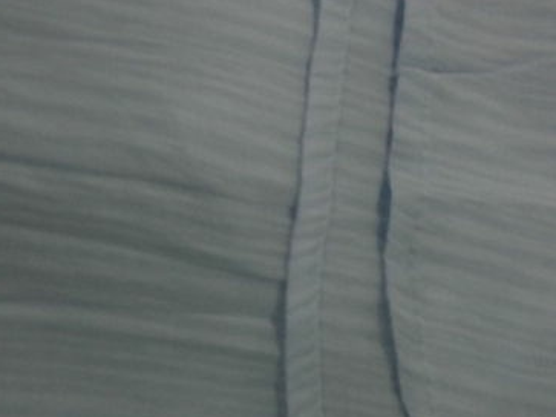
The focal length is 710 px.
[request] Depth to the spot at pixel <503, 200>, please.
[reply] Roughly 16.7 cm.
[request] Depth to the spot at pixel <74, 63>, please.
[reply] Roughly 14.3 cm.
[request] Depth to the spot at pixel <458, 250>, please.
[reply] Roughly 16.3 cm.
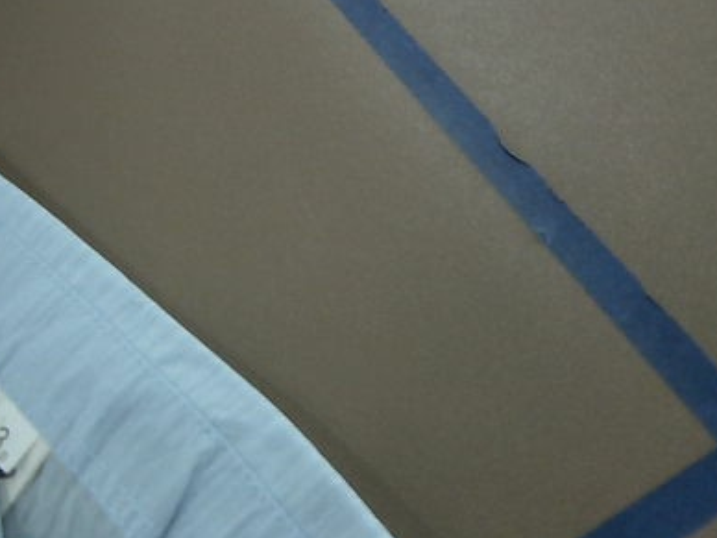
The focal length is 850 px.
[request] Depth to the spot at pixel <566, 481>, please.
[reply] Roughly 17.6 cm.
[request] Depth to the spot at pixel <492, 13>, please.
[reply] Roughly 22.4 cm.
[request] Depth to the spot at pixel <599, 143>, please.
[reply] Roughly 20.3 cm.
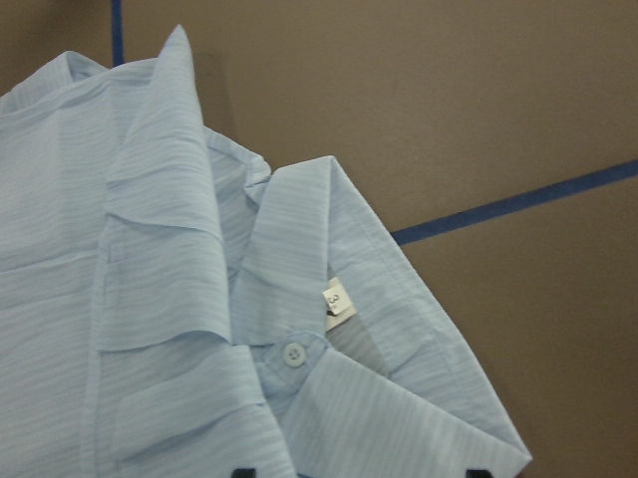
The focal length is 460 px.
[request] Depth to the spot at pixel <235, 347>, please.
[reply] Roughly 25.0 cm.
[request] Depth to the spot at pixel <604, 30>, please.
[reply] Roughly 32.5 cm.
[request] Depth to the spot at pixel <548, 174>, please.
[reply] Roughly 27.8 cm.
